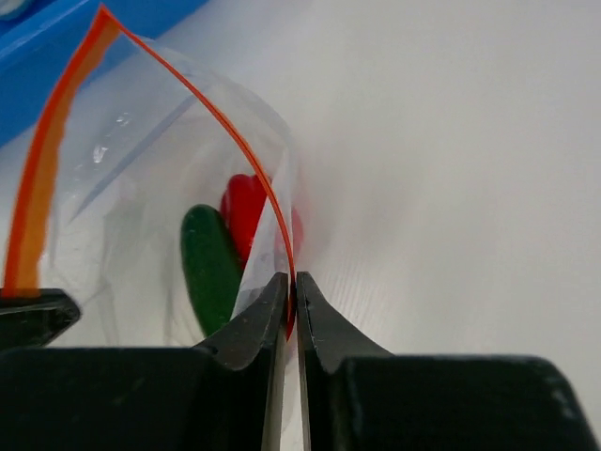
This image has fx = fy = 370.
> how far apart the surface at (600, 368) and the surface at (46, 93)
(Unit: cm) Digits only.
64.4
> Distance, the surface at (105, 72) to the surface at (434, 308) (cm)? Digits only.
42.4
> Estimate the distance from the camera to the surface at (46, 93). (Unit: cm) Digits only.
32.6
> I'd like to know which is nearer the camera: the surface at (27, 35) or the surface at (600, 368).
surface at (27, 35)
